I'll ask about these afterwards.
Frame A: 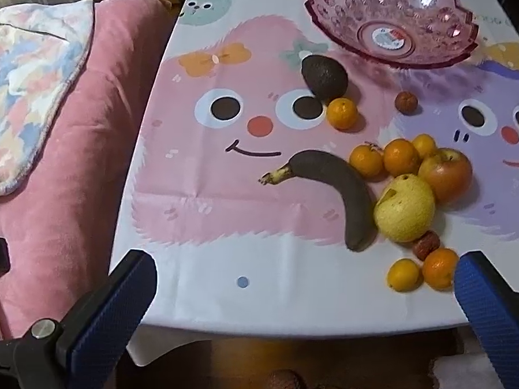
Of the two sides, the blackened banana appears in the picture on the right.
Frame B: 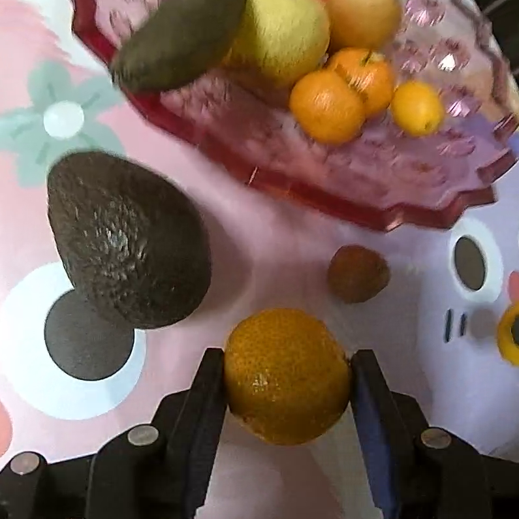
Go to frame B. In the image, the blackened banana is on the left.
